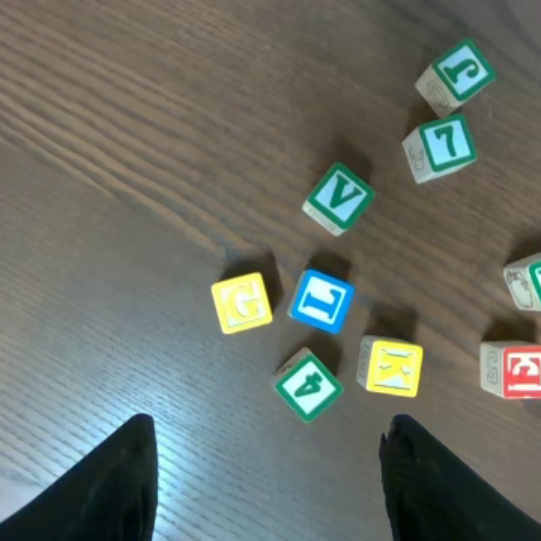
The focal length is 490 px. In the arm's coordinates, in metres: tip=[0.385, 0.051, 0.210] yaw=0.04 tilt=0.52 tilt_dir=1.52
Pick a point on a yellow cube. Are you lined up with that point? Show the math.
Yellow cube: pixel (241, 301)
Where the gripper would land: (247, 343)
Error right in the picture ≈ -0.004 m
Error up in the picture ≈ 0.027 m
Picture right, in the arm's axes = (cos(yaw), sin(yaw)) = (cos(0.04), sin(0.04)) = (0.999, 0.040)
Picture up, in the arm's axes = (-sin(yaw), cos(yaw)) = (-0.040, 0.999)
Move = error right × picture right + error up × picture up = -0.004 × (0.999, 0.040) + 0.027 × (-0.040, 0.999) = (-0.005, 0.027) m
Goal = tip + move = (0.385, 0.051) + (-0.005, 0.027) = (0.380, 0.078) m
Distance to move = √((-0.005)² + 0.027²) = 0.027 m
Lined up (within 0.02 m)? 0.027 ≥ 0.02, so no
